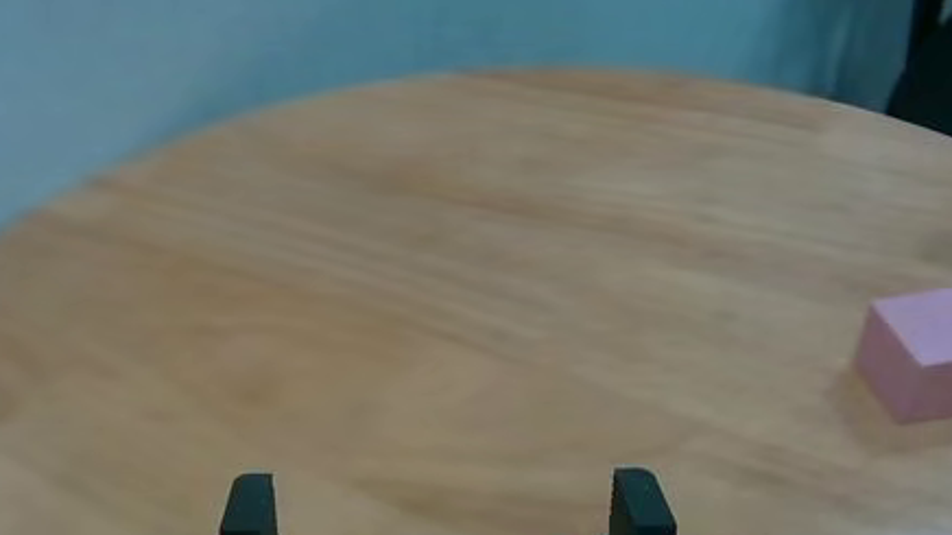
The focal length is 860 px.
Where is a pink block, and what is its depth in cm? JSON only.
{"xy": [931, 352], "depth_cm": 26.8}
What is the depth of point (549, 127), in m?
0.45
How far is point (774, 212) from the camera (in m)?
0.38
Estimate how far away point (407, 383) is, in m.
0.33
